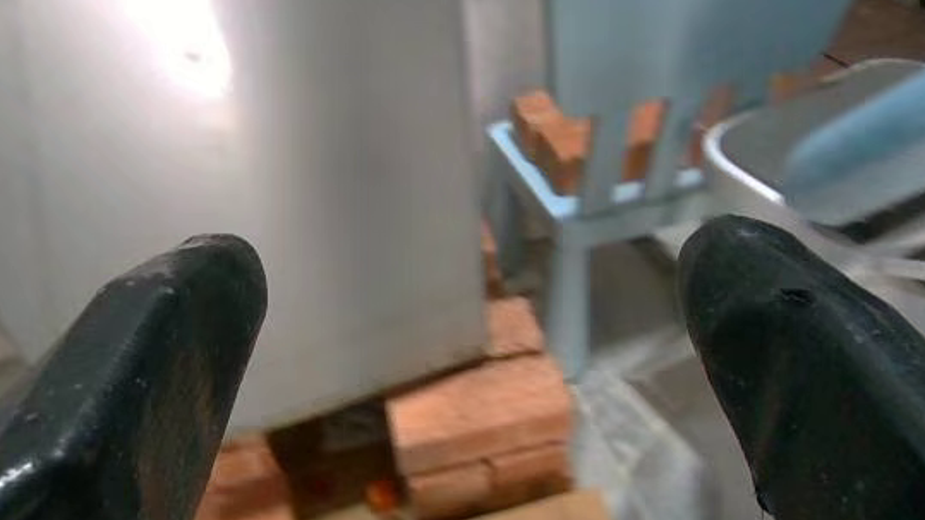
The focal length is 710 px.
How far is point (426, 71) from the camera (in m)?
0.59
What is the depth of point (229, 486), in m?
0.88
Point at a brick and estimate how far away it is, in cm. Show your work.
Pixel: (503, 405)
Opposite edges: (390, 432), (569, 391)
Apparent span = √((569 − 390)² + (432 − 391)²) = 184 px
True span ≈ 21.1 cm
Depth = focal length × true span / apparent span = 710 × 21.1 / 184 = 81.4 cm
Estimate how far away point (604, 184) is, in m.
0.86
